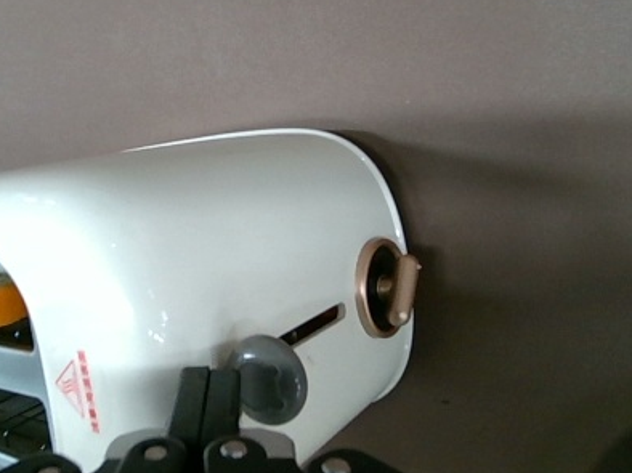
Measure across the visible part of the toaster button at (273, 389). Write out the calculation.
True span ~ 2.4 cm
Opposite edges: (258, 336), (283, 424)
Span in the image = sqrt((283 - 258)**2 + (424 - 336)**2) = 91 px
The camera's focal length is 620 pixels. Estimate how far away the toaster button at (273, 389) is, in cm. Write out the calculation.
Depth = focal length * true span / span in the image = 620 * 2.4 / 91 = 16.4 cm
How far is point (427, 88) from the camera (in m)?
0.269
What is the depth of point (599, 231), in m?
0.235
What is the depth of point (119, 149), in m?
0.395
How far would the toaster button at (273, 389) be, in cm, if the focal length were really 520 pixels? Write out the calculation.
Depth = focal length * true span / span in the image = 520 * 2.4 / 91 = 13.7 cm
